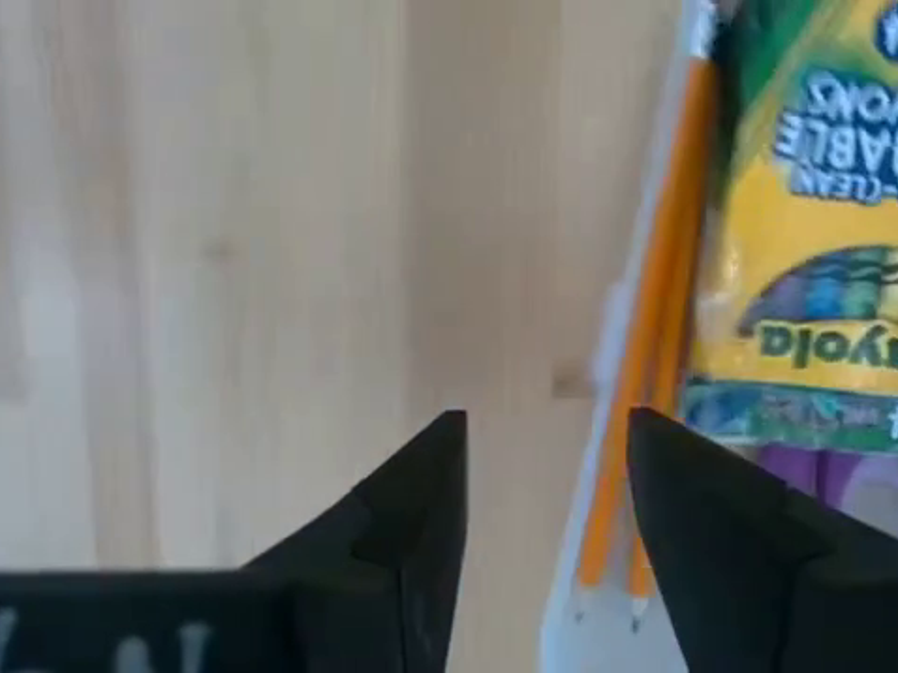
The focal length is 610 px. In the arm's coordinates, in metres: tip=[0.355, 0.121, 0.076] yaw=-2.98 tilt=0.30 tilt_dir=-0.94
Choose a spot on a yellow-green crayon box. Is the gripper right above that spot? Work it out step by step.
Yellow-green crayon box: pixel (872, 284)
Spot straight below the gripper: (559, 373)
Error right in the picture ≈ 0.073 m
Error up in the picture ≈ 0.029 m
Picture right, in the arm's axes = (cos(yaw), sin(yaw)) = (cos(-2.98), sin(-2.98)) = (-0.987, -0.161)
Picture up, in the arm's axes = (-sin(yaw), cos(yaw)) = (0.161, -0.987)
Move = error right * picture right + error up * picture up = 0.073 * (-0.987, -0.161) + 0.029 * (0.161, -0.987) = (-0.067, -0.040) m
Goal = tip + move = (0.355, 0.121) + (-0.067, -0.040) = (0.288, 0.081) m
Length of the move = sqrt((-0.067)^2 + (-0.040)^2) = 0.078 m
Lined up (within 0.02 m)? 0.078 >= 0.02, so no
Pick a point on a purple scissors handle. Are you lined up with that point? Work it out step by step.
Purple scissors handle: pixel (821, 474)
Spot straight below the gripper: (559, 373)
Error right in the picture ≈ 0.076 m
Error up in the picture ≈ -0.026 m
Picture right, in the arm's axes = (cos(yaw), sin(yaw)) = (cos(-2.98), sin(-2.98)) = (-0.987, -0.161)
Picture up, in the arm's axes = (-sin(yaw), cos(yaw)) = (0.161, -0.987)
Move = error right * picture right + error up * picture up = 0.076 * (-0.987, -0.161) + (-0.026) * (0.161, -0.987) = (-0.079, 0.013) m
Goal = tip + move = (0.355, 0.121) + (-0.079, 0.013) = (0.276, 0.134) m
Length of the move = sqrt((-0.079)^2 + 0.013^2) = 0.080 m
Lined up (within 0.02 m)? 0.080 >= 0.02, so no
